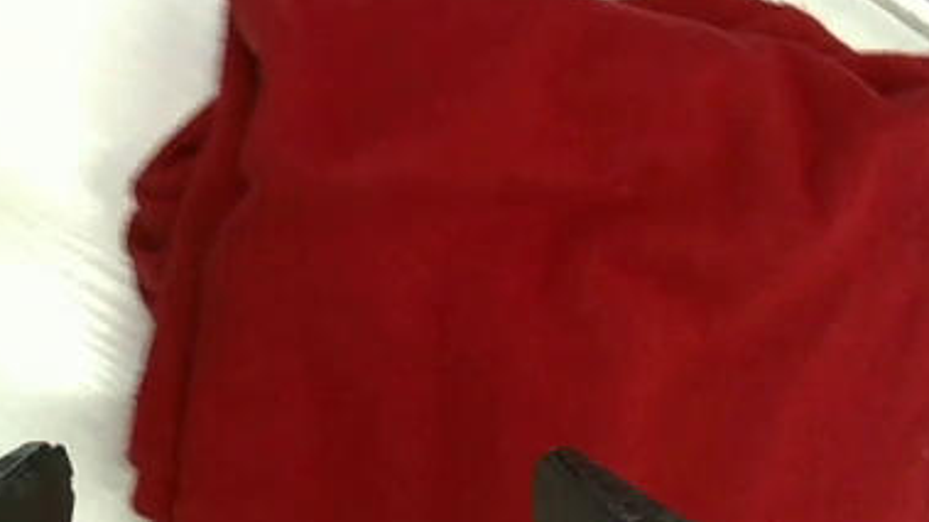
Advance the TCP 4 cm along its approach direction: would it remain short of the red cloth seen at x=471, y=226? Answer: Yes.
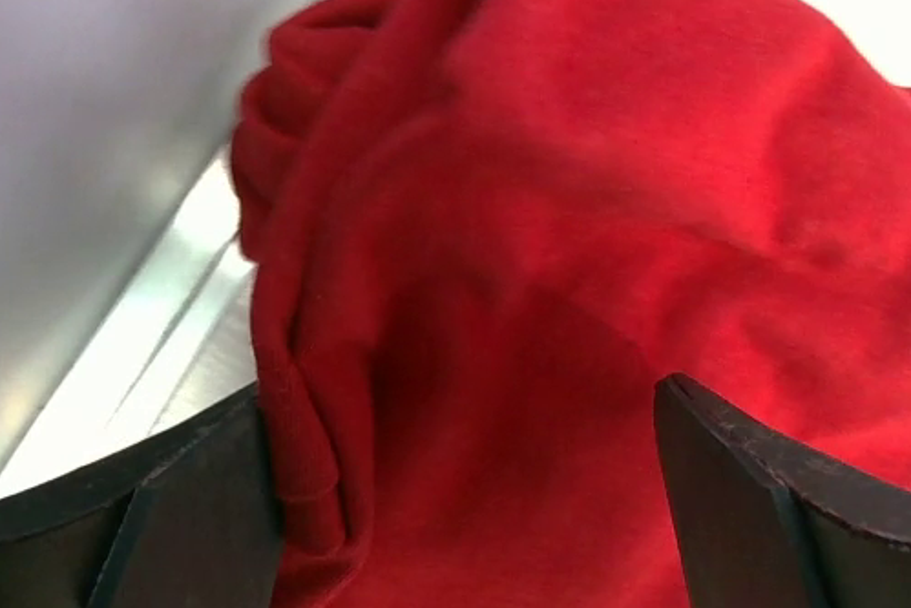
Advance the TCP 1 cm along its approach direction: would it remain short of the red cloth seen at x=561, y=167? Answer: Yes.
